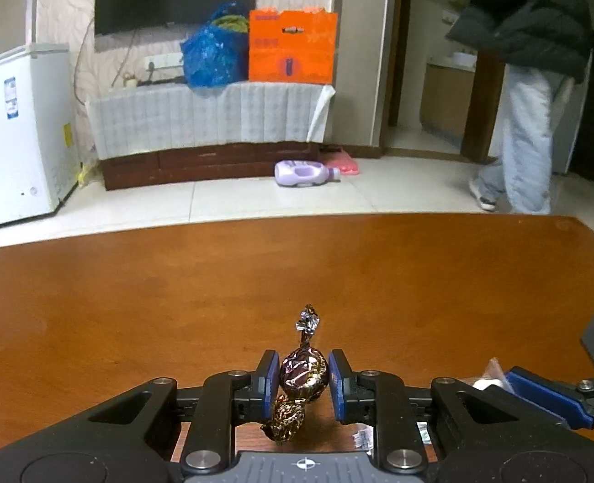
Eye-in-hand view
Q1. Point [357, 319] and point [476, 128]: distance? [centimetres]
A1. 303.4 centimetres or so.

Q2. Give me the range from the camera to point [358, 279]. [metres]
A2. 0.329 metres from the camera.

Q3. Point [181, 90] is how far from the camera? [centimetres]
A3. About 156.1 centimetres from the camera.

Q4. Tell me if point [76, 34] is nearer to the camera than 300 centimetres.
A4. Yes

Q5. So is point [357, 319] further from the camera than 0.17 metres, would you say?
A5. Yes

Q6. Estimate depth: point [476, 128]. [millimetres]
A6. 2657 millimetres from the camera.

